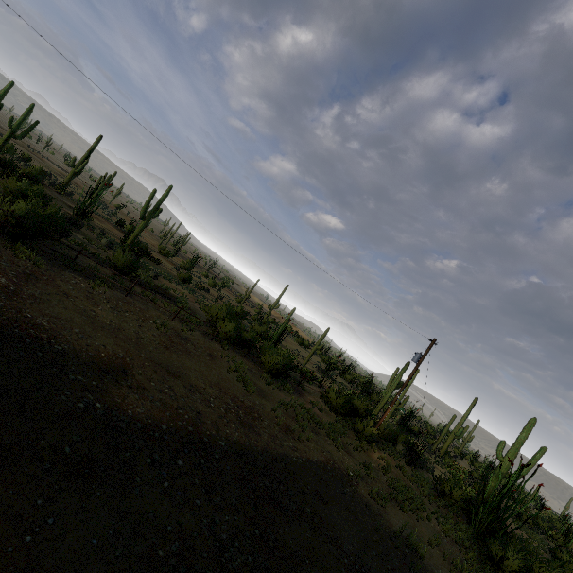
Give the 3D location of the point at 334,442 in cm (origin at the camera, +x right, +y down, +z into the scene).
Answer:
(234, 770, 1492)

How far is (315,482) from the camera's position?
32.9 feet

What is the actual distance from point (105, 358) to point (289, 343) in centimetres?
4794

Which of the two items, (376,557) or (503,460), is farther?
(503,460)

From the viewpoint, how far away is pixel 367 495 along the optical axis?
1209 cm

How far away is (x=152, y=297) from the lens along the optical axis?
16.3 metres

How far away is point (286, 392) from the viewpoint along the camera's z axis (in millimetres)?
17787

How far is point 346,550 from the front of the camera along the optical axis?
7520mm

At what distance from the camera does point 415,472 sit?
2050 centimetres

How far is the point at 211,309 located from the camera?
19231 mm

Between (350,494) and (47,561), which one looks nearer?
(47,561)

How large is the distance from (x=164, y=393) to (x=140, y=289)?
34.7 feet

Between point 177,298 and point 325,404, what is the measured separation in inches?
528

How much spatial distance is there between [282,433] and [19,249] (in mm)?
11832

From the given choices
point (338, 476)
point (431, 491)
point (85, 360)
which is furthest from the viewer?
point (431, 491)

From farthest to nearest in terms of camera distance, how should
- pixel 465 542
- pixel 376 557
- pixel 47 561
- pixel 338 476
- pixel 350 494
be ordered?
1. pixel 465 542
2. pixel 338 476
3. pixel 350 494
4. pixel 376 557
5. pixel 47 561

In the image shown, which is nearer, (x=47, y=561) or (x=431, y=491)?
(x=47, y=561)

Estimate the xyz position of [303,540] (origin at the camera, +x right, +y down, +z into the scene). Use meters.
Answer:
(0.39, 5.68, 6.81)

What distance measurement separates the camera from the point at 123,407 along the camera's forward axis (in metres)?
6.66

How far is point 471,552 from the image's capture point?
14.2m

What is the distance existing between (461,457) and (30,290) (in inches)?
3021

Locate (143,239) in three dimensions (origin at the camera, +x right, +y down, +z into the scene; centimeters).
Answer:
(-3038, -985, 6404)

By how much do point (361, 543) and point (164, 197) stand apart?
29204 millimetres
